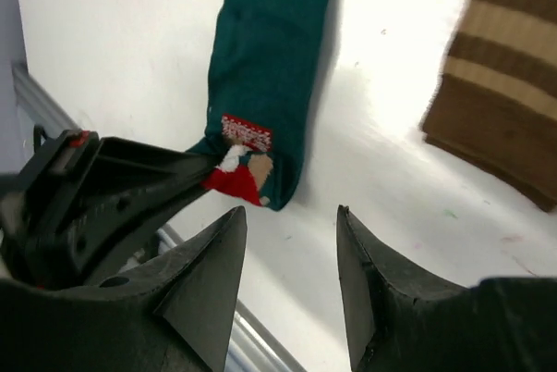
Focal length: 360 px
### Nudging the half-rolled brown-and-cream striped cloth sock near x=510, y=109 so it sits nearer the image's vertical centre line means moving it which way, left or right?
Left

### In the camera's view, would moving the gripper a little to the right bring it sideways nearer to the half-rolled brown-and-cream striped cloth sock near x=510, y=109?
Yes

